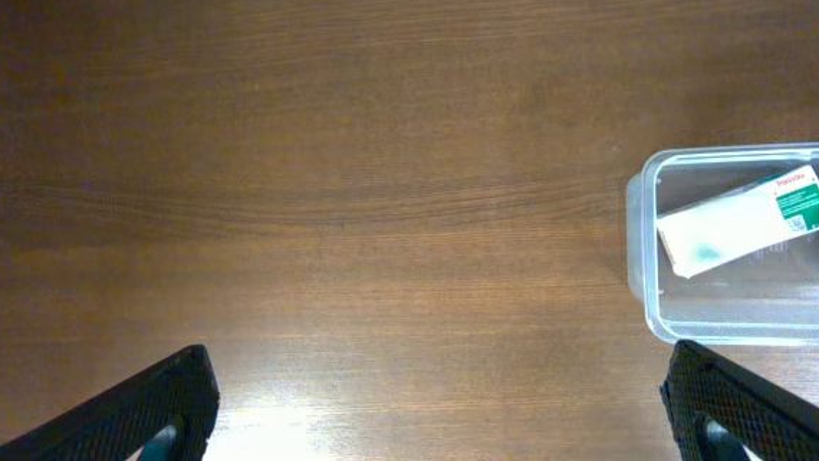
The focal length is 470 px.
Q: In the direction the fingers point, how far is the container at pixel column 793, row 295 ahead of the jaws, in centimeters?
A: ~25.1 centimeters
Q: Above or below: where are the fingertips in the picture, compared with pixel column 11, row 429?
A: Above
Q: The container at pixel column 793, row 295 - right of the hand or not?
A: Yes
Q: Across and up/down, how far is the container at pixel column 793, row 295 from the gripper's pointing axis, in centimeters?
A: 29.8 centimeters to the right, 17.2 centimeters down
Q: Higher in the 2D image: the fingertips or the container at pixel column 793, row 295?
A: The container at pixel column 793, row 295
